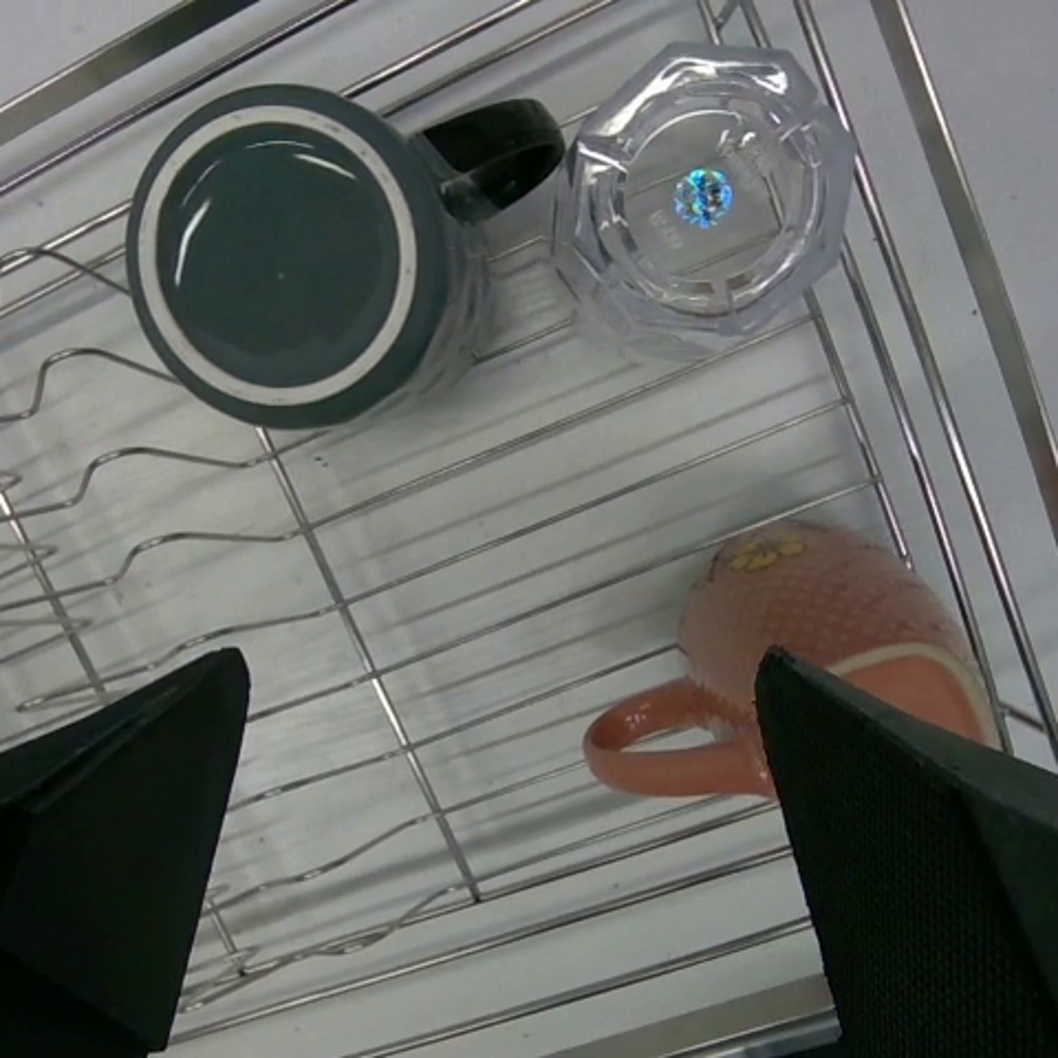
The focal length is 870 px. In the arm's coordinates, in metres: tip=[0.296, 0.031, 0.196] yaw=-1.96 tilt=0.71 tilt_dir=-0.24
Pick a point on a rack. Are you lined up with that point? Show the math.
Rack: at (448, 578)
Spot straight below the gripper: (560, 511)
Error right in the image ≈ -0.044 m
Error up in the image ≈ -0.029 m
Image right, in the arm's axes = (cos(yaw), sin(yaw)) = (cos(-1.96), sin(-1.96)) = (-0.379, -0.925)
Image up, in the arm's axes = (-sin(yaw), cos(yaw)) = (0.925, -0.379)
Move = error right · image right + error up · image up = -0.044 · (-0.379, -0.925) + (-0.029) · (0.925, -0.379) = (-0.010, 0.052) m
New position = tip + move = (0.296, 0.031) + (-0.010, 0.052) = (0.286, 0.083) m
Length of the move = √((-0.010)² + 0.052²) = 0.053 m
Lined up (within 0.02 m)? 0.053 ≥ 0.02, so no
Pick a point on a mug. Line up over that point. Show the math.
Mug: at (305, 263)
Spot straight below the gripper: (560, 511)
Error right in the image ≈ -0.055 m
Error up in the image ≈ 0.075 m
Image right, in the arm's axes = (cos(yaw), sin(yaw)) = (cos(-1.96), sin(-1.96)) = (-0.379, -0.925)
Image up, in the arm's axes = (-sin(yaw), cos(yaw)) = (0.925, -0.379)
Move = error right · image right + error up · image up = -0.055 · (-0.379, -0.925) + 0.075 · (0.925, -0.379) = (0.090, 0.022) m
New position = tip + move = (0.296, 0.031) + (0.090, 0.022) = (0.386, 0.053) m
Length of the move = √(0.090² + 0.022²) = 0.093 m
Lined up to begin with (within 0.02 m)? 0.093 ≥ 0.02, so no
